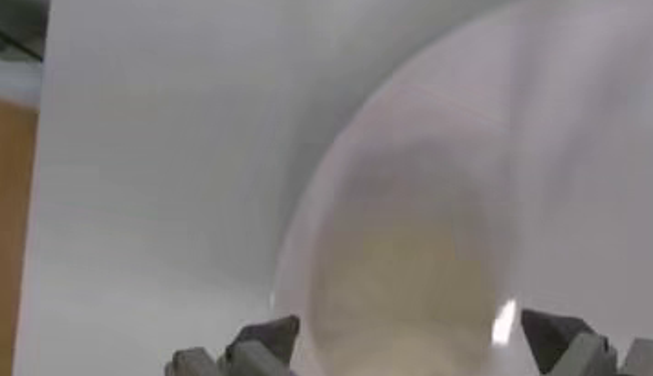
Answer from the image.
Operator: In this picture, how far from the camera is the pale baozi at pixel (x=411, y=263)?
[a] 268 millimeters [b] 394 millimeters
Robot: [a] 268 millimeters
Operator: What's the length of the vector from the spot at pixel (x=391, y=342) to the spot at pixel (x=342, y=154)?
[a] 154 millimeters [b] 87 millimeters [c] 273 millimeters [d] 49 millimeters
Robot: [b] 87 millimeters
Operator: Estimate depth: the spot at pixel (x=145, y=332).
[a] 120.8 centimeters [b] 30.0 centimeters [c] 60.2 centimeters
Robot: [b] 30.0 centimeters
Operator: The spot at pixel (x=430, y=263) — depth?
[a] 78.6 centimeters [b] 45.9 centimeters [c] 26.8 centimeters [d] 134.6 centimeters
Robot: [c] 26.8 centimeters
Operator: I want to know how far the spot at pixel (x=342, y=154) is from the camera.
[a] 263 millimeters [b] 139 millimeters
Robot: [a] 263 millimeters
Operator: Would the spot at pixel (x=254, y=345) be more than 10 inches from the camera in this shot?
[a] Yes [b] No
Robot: [b] No
